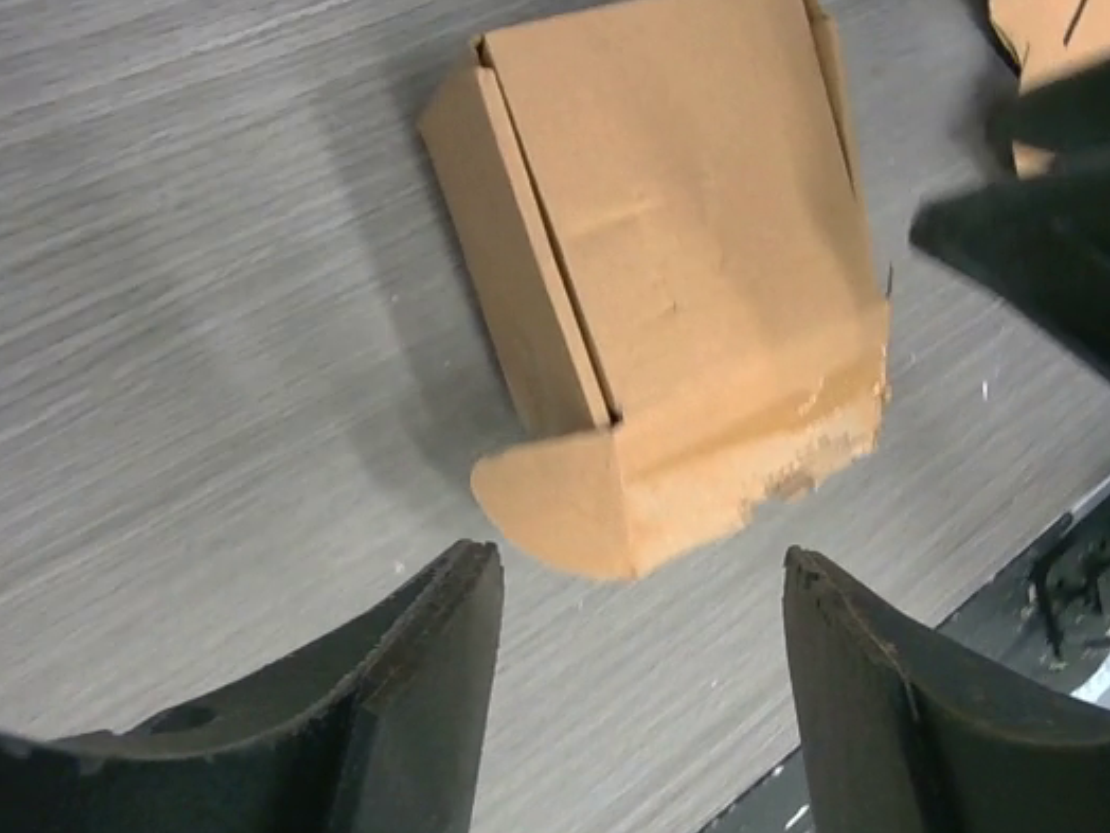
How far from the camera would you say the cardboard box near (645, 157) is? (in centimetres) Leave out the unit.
22.2

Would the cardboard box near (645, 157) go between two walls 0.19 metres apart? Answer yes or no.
Yes.

